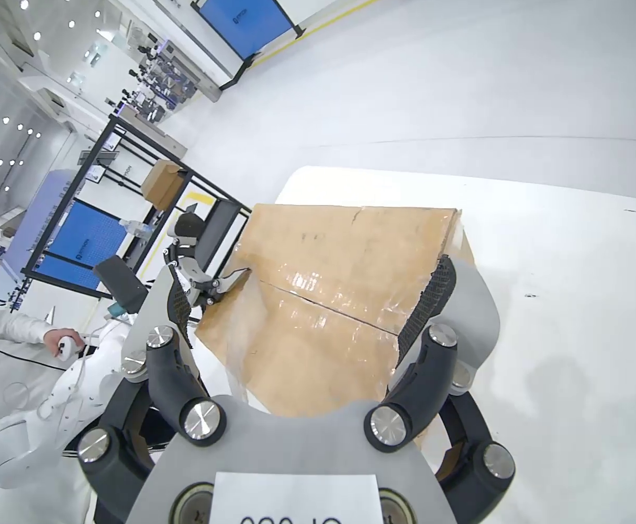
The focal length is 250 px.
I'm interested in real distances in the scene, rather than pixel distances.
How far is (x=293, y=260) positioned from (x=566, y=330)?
0.317 metres

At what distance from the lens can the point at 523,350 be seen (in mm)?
282

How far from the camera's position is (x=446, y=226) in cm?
22.1

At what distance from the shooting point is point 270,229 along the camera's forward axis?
0.371 meters

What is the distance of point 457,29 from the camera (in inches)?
55.77

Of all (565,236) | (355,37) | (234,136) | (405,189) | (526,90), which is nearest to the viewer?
(565,236)

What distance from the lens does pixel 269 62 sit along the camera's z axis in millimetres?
3269

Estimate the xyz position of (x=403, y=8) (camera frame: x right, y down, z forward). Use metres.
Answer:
(0.712, -2.084, 1.849)

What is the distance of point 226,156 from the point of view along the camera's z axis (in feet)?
9.341

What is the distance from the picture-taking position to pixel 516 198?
33.7 centimetres

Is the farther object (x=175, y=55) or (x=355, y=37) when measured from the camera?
(x=175, y=55)

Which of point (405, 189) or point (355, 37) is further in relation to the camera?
point (355, 37)

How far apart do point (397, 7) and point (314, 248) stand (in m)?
2.766

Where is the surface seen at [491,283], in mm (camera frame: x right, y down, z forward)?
(220, 28, 323)

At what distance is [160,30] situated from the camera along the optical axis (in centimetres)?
325.4

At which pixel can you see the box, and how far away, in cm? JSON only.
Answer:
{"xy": [337, 276], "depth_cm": 27.4}

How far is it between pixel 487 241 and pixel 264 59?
4.459 metres

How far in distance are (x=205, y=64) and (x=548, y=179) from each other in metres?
4.810
